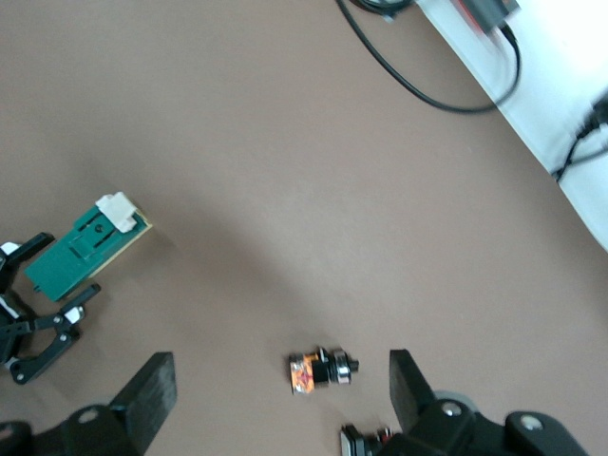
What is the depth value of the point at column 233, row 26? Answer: Approx. 16.1 inches.
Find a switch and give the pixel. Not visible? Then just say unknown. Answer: column 81, row 249
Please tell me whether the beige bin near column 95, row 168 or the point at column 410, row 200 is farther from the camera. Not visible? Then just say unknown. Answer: unknown
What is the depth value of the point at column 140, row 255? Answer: Approx. 15.9 inches.
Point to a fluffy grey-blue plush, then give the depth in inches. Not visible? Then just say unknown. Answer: unknown
